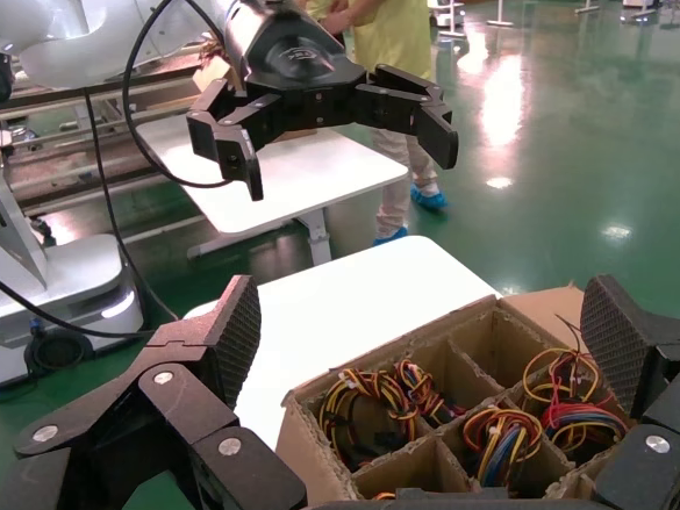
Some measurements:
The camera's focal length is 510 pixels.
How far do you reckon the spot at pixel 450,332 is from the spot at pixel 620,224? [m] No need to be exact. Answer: 2.0
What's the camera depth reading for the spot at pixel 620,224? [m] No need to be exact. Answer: 2.1
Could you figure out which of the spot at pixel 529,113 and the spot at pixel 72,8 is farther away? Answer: spot at pixel 529,113
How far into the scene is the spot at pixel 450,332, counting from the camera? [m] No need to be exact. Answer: 0.5
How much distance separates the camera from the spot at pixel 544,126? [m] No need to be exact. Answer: 3.1
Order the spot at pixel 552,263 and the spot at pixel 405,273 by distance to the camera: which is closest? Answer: spot at pixel 405,273
